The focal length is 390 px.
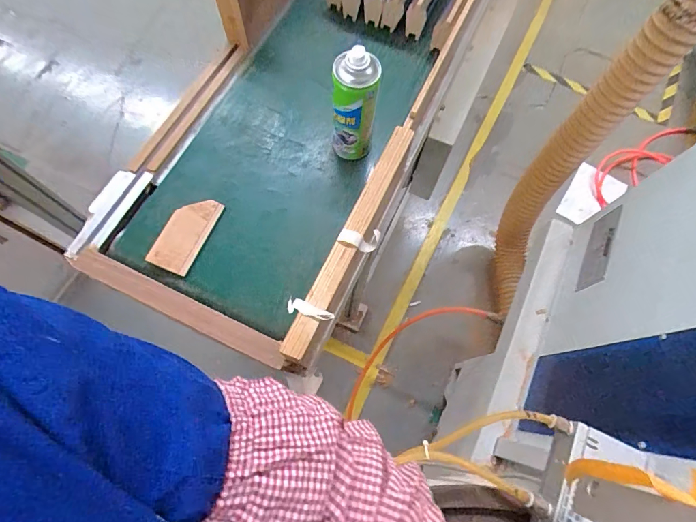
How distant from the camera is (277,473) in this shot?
234 millimetres

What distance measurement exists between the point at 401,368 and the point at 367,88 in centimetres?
103.8

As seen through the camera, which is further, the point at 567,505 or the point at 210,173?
the point at 210,173

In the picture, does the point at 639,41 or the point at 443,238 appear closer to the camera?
the point at 639,41

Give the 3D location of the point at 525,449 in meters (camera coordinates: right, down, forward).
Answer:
(0.297, 0.314, 0.648)

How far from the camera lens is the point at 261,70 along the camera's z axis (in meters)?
0.678

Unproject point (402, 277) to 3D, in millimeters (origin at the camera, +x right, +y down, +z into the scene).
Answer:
(207, 61, 1475)

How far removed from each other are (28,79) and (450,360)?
6.888 ft

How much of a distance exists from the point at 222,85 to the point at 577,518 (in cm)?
73.4

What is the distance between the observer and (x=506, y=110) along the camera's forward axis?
178.0 cm

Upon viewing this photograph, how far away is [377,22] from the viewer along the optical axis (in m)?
0.755

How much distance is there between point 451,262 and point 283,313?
106.0cm

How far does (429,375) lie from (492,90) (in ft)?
4.576

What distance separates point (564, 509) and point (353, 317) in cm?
99.6

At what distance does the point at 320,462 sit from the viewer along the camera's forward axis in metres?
0.249

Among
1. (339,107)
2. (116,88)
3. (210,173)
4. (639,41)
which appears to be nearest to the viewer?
(339,107)

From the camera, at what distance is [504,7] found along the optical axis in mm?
871

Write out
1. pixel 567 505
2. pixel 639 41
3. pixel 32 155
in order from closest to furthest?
1. pixel 567 505
2. pixel 639 41
3. pixel 32 155

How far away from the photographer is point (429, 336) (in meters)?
1.348

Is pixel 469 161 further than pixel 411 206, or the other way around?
pixel 469 161

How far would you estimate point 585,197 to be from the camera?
168.1cm

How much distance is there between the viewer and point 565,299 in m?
0.797

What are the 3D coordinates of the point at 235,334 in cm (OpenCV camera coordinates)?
(-15.5, 10.2, 53.5)
